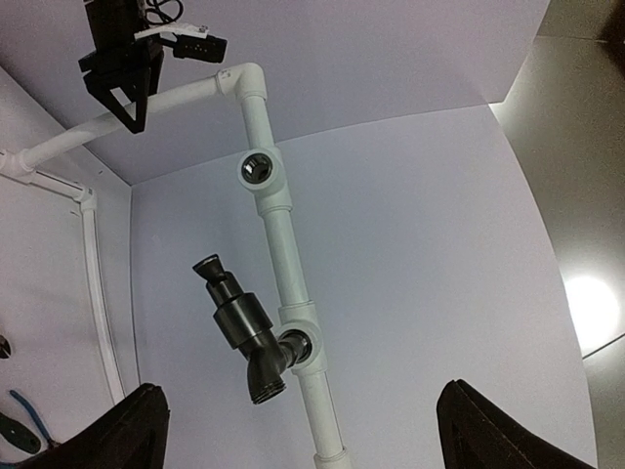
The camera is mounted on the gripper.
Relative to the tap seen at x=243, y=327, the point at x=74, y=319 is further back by 26.6cm.
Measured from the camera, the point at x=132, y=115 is 31.8cm away.
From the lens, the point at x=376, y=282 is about 62.3cm away.
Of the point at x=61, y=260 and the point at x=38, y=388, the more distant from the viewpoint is the point at x=61, y=260.
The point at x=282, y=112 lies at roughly 65.8cm from the camera.
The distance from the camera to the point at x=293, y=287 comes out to 28.6cm.
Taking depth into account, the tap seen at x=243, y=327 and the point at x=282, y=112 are 56.3cm apart.
